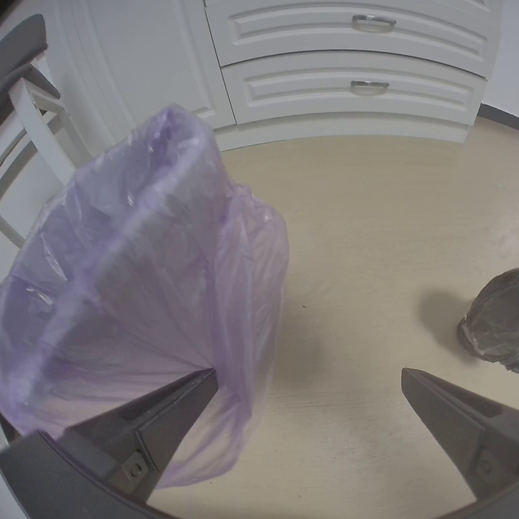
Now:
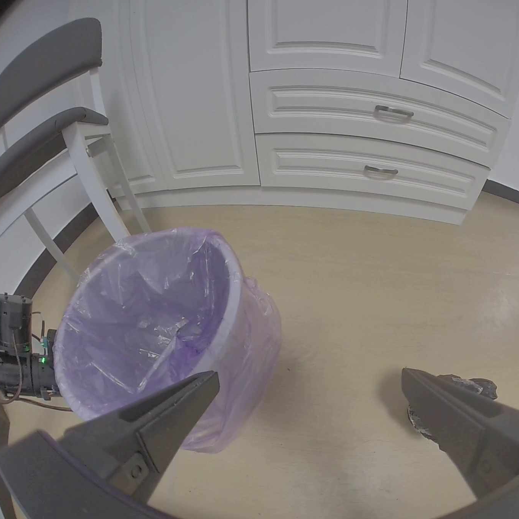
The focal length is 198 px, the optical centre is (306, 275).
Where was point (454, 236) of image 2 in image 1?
[459, 152]
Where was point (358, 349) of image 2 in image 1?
[384, 270]
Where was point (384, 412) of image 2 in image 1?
[430, 340]
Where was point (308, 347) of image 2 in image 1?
[323, 276]
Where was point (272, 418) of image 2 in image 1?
[294, 370]
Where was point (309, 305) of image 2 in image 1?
[315, 230]
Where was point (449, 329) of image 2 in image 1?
[478, 240]
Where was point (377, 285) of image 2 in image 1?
[390, 200]
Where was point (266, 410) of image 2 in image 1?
[285, 361]
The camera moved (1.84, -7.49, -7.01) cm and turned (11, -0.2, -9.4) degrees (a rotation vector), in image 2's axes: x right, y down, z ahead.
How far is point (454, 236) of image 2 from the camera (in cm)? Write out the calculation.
Match in image 1: (459, 152)
Lens distortion: too large to triangulate
Depth by eye ~ 62.2 cm
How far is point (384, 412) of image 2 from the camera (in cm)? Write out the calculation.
Match in image 1: (430, 340)
Lens distortion: too large to triangulate
Depth by eye ~ 28.9 cm
